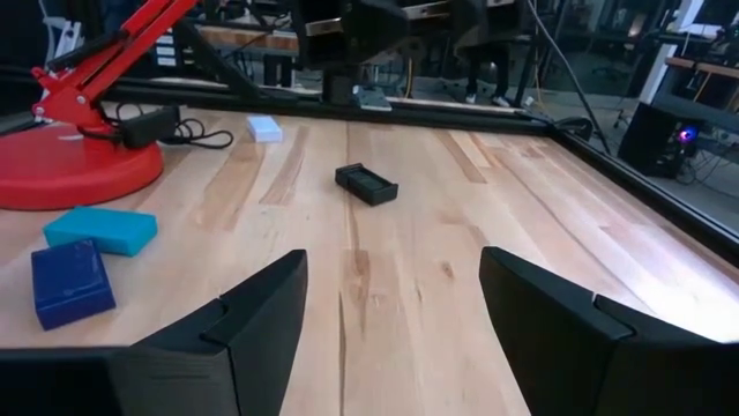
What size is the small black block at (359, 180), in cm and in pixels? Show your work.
Actual size ≈ 6.8 cm
Edge pixels: (338, 168), (392, 200)
Size in the image = √((392 - 338)² + (200 - 168)²) = 63 px
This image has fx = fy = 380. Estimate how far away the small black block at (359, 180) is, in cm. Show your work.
Depth = focal length × actual size / size in the image = 380 × 6.8 / 63 = 41.0 cm
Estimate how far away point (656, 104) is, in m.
2.83
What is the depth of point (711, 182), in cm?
275.3
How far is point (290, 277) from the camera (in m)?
0.09
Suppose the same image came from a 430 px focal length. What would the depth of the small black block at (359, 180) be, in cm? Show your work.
Depth = focal length × actual size / size in the image = 430 × 6.8 / 63 = 46.4 cm
